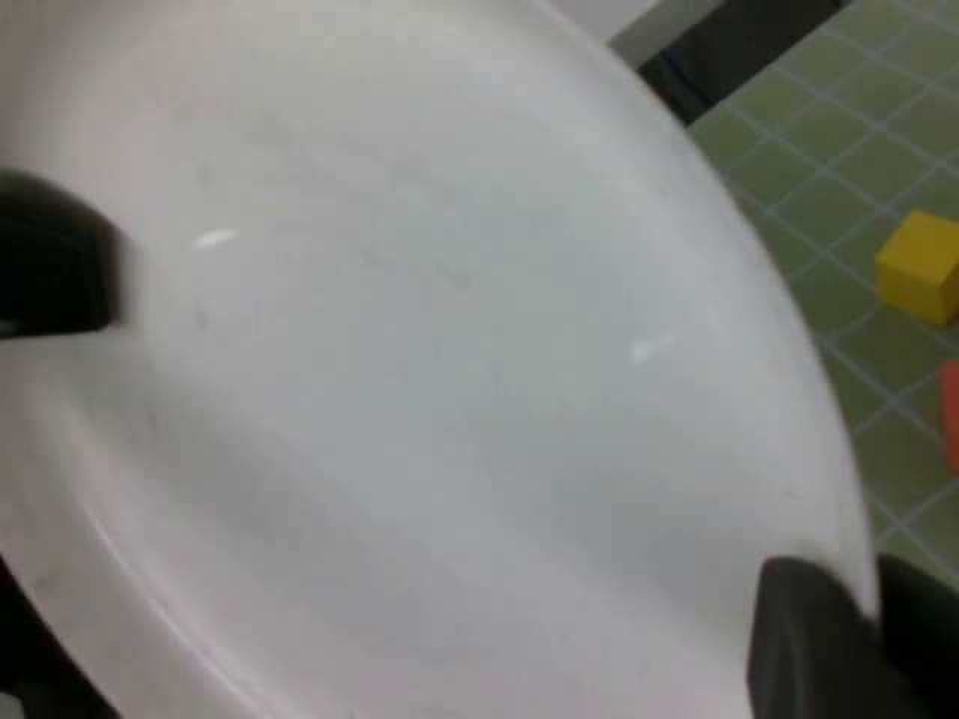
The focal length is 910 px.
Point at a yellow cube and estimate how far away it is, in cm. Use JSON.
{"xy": [922, 267], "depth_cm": 43.1}
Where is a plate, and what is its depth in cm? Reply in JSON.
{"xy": [418, 375], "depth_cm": 15.4}
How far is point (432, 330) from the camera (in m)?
0.149
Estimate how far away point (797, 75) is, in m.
0.576
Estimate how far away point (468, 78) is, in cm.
12.7
